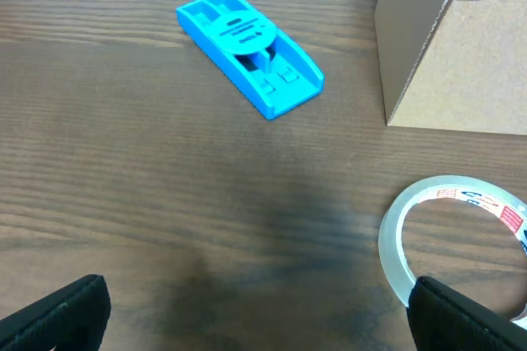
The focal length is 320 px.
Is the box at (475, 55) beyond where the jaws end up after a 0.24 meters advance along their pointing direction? No.
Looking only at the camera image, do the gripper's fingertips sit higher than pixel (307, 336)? Yes.
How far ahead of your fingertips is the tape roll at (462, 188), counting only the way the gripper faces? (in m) Approximately 0.102 meters.
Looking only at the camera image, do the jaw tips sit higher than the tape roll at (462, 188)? No.
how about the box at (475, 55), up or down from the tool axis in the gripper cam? Shift up, then it points at the box at (475, 55).
